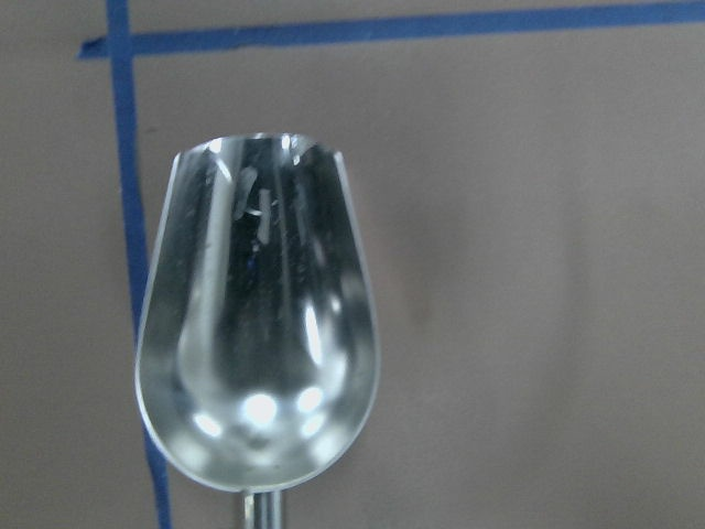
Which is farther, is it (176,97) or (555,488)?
(555,488)

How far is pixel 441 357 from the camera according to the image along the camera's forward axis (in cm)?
25.1

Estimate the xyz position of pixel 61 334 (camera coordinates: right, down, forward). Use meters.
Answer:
(-0.139, 0.034, 0.242)

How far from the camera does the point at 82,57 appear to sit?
232 millimetres

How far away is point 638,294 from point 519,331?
62 millimetres

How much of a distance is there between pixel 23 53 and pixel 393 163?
0.176m

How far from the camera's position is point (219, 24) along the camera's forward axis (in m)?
0.233

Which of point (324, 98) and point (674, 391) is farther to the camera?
point (674, 391)

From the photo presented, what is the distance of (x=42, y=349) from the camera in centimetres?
24.2

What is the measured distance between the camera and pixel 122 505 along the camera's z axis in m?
0.250

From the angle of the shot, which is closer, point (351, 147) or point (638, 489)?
point (351, 147)

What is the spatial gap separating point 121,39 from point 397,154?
0.137 m

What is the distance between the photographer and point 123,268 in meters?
0.241

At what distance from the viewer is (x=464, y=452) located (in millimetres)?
256

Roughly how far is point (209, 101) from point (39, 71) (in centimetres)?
7.8

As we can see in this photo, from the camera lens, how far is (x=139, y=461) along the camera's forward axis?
0.816 ft

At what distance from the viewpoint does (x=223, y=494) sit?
0.252 meters

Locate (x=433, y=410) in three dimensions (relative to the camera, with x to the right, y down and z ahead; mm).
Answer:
(40, 73, 253)

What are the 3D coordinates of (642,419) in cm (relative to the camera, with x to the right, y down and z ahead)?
(14.7, 8.0, 25.9)
